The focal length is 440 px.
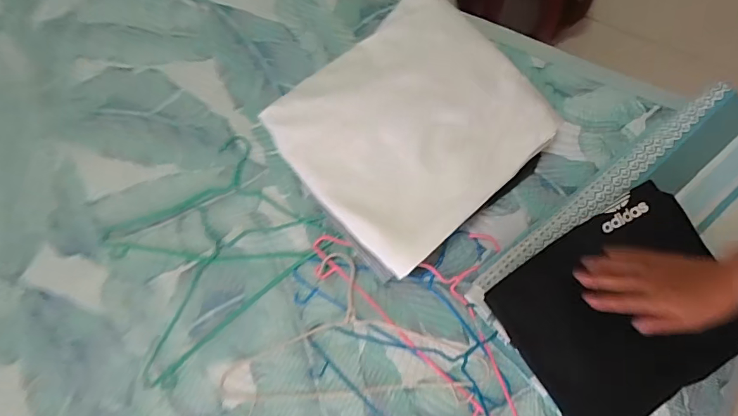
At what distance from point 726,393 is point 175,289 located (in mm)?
832

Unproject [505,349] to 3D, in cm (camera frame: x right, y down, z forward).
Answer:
(20.1, 20.6, 61.6)

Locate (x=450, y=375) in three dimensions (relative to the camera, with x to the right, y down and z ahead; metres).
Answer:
(0.122, 0.244, 0.624)

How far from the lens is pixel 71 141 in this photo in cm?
81.1

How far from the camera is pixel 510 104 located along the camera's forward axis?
0.618 metres

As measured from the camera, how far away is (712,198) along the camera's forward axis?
587 millimetres

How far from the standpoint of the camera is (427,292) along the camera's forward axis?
66.1 cm

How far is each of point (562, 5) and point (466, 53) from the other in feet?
2.129

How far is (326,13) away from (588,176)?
54.4cm

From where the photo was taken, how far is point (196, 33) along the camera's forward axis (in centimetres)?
85.8

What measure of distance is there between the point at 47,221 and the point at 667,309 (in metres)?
0.932

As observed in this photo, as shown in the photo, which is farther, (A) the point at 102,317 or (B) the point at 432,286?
(A) the point at 102,317

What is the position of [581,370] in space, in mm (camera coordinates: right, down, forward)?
(294, 224, 570)

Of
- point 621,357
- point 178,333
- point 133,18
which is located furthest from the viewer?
point 133,18

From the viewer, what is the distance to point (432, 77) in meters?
0.627

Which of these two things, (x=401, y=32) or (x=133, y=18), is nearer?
(x=401, y=32)

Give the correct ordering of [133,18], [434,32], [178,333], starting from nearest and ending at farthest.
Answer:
[434,32] → [178,333] → [133,18]

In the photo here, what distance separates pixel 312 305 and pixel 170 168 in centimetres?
33.9

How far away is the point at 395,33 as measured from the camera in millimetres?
644

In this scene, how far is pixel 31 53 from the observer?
873mm

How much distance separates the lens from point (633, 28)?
1.323 metres

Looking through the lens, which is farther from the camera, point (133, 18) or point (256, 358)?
point (133, 18)

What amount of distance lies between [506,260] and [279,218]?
0.368 meters
